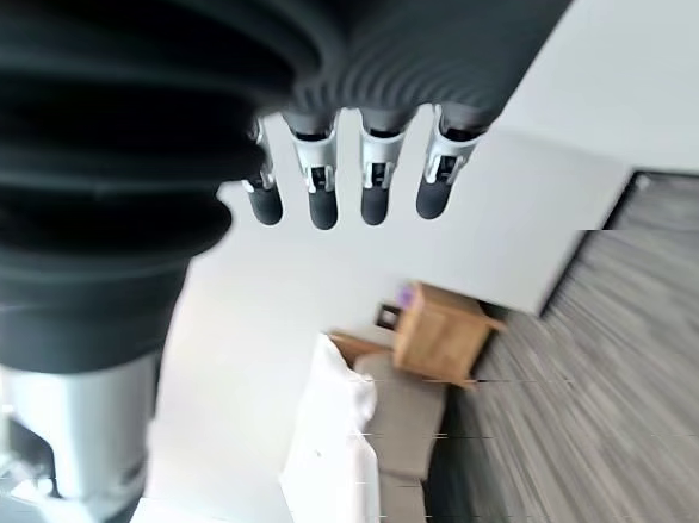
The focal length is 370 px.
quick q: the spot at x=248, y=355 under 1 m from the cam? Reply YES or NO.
NO
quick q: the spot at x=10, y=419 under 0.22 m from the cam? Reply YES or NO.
YES
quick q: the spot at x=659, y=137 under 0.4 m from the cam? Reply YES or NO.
NO
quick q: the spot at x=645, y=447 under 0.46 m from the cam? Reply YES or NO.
NO
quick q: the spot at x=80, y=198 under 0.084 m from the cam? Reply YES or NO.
YES
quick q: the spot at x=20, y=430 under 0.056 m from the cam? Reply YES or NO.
NO
